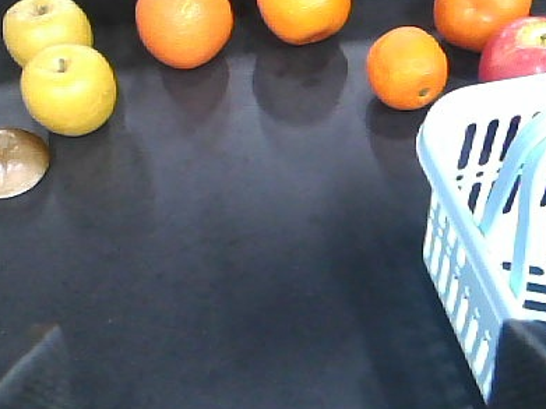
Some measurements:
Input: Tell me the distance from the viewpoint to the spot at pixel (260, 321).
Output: around 51.8 centimeters
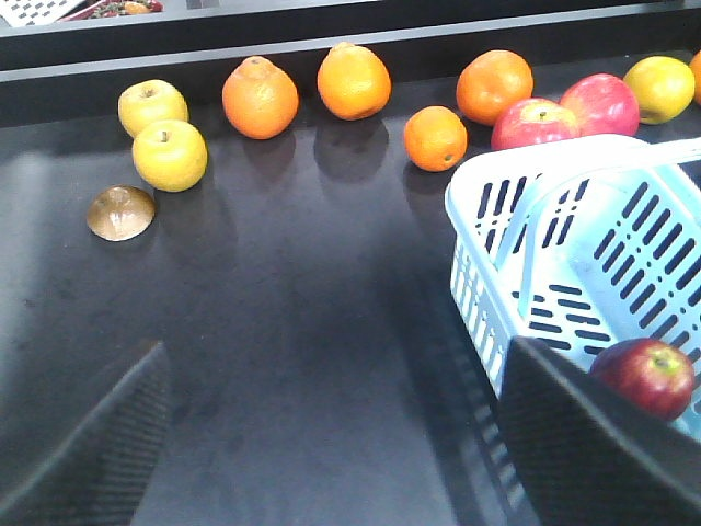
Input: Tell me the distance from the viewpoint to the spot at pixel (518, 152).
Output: around 46.2 centimeters
